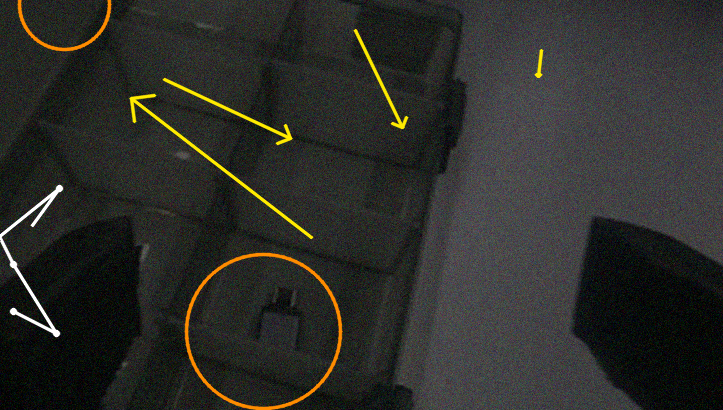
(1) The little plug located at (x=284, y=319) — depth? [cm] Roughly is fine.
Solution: around 18 centimeters
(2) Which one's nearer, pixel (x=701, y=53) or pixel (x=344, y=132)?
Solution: pixel (x=344, y=132)
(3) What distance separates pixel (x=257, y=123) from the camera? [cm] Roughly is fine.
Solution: around 20 centimeters
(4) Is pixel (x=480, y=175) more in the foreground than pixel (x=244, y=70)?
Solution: no
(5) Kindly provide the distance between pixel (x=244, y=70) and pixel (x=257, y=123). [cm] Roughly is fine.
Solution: around 2 centimeters
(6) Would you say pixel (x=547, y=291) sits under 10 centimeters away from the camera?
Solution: no
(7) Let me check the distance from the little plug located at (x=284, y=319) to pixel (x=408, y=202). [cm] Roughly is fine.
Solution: around 7 centimeters
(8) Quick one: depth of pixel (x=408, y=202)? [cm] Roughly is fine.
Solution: around 22 centimeters
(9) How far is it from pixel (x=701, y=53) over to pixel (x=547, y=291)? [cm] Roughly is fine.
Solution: around 16 centimeters
